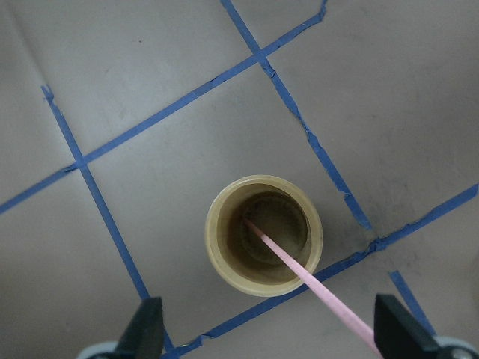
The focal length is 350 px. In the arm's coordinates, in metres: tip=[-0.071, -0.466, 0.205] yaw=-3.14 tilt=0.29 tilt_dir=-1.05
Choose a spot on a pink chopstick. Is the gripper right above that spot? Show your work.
Pink chopstick: pixel (348, 317)
Where the gripper would land: (276, 282)
Gap right in the image ≈ 0.040 m
Gap up in the image ≈ -0.010 m
Image right, in the arm's axes = (cos(yaw), sin(yaw)) = (cos(-3.14), sin(-3.14)) = (-1.000, -0.002)
Image up, in the arm's axes = (-sin(yaw), cos(yaw)) = (0.002, -1.000)
Move = gap right × image right + gap up × image up = 0.040 × (-1.000, -0.002) + (-0.010) × (0.002, -1.000) = (-0.040, 0.010) m
Goal = tip + move = (-0.071, -0.466) + (-0.040, 0.010) = (-0.111, -0.456) m
Length of the move = √((-0.040)² + 0.010²) = 0.041 m
Lined up (within 0.02 m)? 0.041 ≥ 0.02, so no
